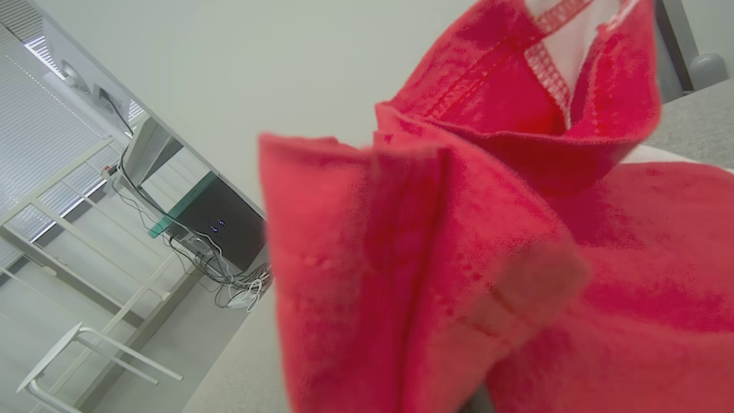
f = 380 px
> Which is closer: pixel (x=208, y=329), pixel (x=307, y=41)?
In the depth comparison of pixel (x=208, y=329) and pixel (x=307, y=41), the closer one is pixel (x=307, y=41).
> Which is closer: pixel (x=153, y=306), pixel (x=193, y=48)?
In the depth comparison of pixel (x=153, y=306) and pixel (x=193, y=48), the closer one is pixel (x=193, y=48).
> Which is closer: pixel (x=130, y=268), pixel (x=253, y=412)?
In the depth comparison of pixel (x=130, y=268) and pixel (x=253, y=412), the closer one is pixel (x=253, y=412).
